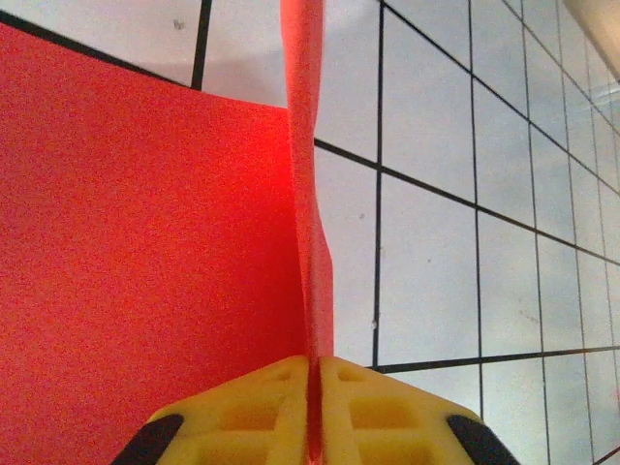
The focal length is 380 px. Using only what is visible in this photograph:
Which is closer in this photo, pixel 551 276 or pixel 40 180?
pixel 40 180

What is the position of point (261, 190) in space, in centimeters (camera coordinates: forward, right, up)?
(14.7, -1.8, 1.7)

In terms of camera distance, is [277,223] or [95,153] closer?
[95,153]

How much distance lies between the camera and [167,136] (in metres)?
0.13

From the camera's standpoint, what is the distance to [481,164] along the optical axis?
0.27 m

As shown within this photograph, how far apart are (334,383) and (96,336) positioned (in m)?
0.07

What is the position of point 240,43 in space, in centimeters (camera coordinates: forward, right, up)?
(15.2, -2.7, 7.6)

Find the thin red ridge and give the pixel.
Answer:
[308,243]

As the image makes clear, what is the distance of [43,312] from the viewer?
0.331 feet

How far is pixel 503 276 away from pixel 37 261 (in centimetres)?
27.4

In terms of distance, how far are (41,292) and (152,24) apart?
94 millimetres

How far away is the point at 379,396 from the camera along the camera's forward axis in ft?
0.23

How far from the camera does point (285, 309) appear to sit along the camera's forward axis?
0.15m

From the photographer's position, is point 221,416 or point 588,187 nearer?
point 221,416

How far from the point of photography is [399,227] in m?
0.20

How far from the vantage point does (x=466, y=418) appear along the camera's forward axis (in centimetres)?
6.2

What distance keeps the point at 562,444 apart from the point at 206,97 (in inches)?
14.43

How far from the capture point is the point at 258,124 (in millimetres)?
149
